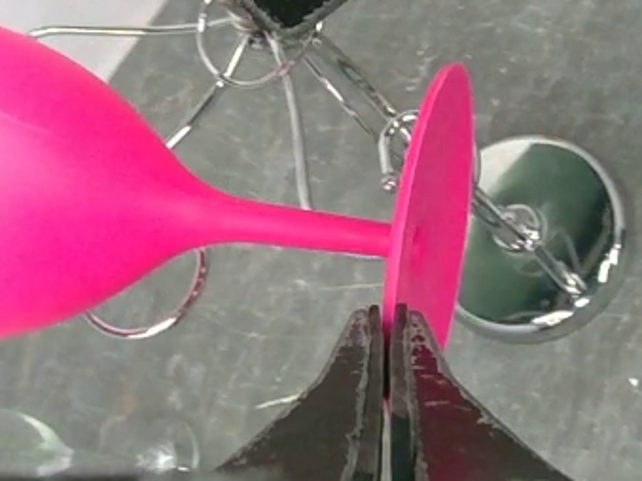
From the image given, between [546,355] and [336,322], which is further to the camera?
[336,322]

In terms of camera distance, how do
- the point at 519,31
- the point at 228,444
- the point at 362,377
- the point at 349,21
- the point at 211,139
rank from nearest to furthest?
the point at 362,377 < the point at 519,31 < the point at 228,444 < the point at 349,21 < the point at 211,139

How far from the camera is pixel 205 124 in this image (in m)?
0.75

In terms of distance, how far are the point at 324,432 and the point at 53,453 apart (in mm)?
529

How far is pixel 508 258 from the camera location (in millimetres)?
562

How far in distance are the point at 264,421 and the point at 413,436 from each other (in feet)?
1.85

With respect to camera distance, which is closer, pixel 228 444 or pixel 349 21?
pixel 228 444

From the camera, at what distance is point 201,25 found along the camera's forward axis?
0.78m

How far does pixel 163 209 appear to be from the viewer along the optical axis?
0.18 metres

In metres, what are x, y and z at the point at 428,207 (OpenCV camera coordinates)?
(0.022, -0.007, 0.162)

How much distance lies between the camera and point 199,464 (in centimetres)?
66.0

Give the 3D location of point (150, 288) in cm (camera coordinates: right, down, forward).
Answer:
(-14.7, 4.2, 73.4)

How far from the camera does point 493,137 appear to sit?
23.60 inches

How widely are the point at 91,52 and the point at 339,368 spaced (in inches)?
30.50

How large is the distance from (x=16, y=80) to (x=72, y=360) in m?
0.62

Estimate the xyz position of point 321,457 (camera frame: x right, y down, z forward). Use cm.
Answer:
(0.0, 2.2, 8.4)

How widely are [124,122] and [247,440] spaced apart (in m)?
0.49

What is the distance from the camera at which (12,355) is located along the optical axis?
31.67 inches

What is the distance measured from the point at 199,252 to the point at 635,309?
35.7cm

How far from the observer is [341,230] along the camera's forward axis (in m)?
0.17

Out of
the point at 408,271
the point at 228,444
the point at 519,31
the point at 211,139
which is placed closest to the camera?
the point at 408,271

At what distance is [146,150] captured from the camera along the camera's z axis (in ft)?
0.59

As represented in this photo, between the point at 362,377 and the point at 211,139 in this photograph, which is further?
the point at 211,139
